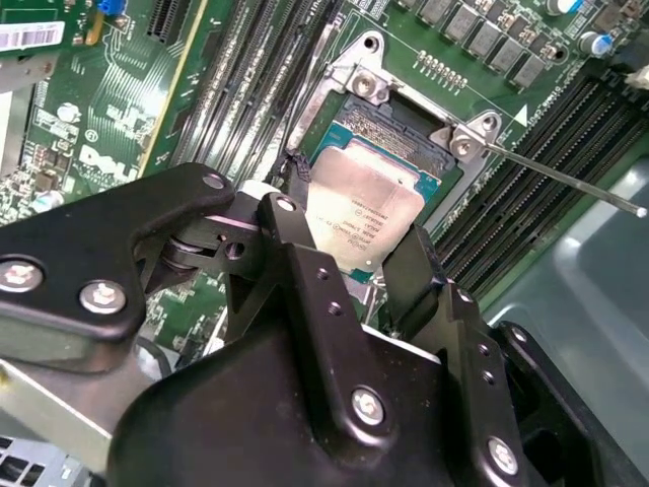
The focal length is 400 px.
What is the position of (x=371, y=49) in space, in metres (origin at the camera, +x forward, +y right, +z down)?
(0.148, 0.018, -0.071)

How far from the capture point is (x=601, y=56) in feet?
0.473

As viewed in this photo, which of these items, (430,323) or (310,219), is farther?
(310,219)

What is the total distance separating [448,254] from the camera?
0.188 m

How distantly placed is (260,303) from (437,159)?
10.5 cm

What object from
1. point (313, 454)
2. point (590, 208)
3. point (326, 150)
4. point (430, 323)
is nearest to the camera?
point (313, 454)

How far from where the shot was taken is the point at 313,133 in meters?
0.164

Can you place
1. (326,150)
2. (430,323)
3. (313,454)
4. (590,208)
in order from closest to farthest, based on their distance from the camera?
(313,454)
(430,323)
(326,150)
(590,208)

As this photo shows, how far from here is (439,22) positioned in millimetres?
142

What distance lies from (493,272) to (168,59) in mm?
169

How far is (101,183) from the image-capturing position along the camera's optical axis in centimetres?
17.9

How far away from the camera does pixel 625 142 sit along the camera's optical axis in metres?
0.157

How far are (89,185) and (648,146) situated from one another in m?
0.238

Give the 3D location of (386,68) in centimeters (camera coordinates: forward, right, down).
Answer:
(15.1, 2.4, -6.5)

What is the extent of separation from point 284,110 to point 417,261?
0.078 m

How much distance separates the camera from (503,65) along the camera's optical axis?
145 mm

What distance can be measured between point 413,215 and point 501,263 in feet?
0.216

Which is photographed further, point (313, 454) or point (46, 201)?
point (46, 201)

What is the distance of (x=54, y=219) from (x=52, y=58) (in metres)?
0.091

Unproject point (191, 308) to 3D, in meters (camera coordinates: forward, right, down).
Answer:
(0.215, -0.071, 0.037)

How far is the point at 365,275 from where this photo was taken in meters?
0.169

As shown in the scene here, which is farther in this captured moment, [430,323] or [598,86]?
[598,86]

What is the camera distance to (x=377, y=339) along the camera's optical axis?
0.091m
